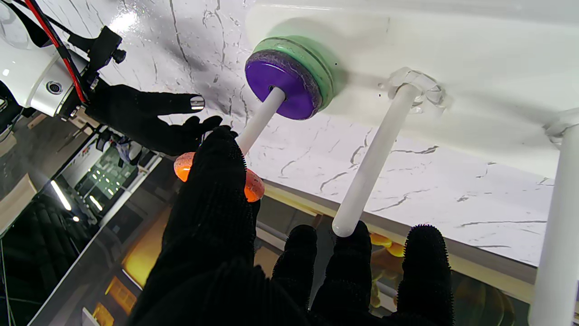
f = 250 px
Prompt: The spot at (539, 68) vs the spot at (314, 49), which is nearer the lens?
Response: The spot at (539, 68)

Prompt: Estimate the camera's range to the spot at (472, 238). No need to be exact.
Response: 30 centimeters

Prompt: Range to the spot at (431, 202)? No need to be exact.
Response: 29 centimeters

